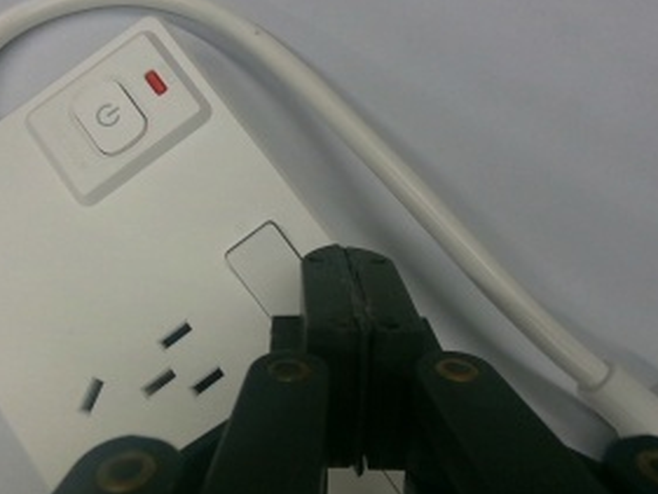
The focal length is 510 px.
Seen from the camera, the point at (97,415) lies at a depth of 11.0 cm.
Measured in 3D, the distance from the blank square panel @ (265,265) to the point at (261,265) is 0.1 cm.
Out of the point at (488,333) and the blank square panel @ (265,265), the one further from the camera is the point at (488,333).
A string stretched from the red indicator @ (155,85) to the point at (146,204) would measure 2.9 cm.
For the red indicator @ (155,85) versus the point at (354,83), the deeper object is the point at (354,83).
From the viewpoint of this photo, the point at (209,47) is 15.2 cm away.
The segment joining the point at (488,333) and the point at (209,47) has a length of 11.5 cm.
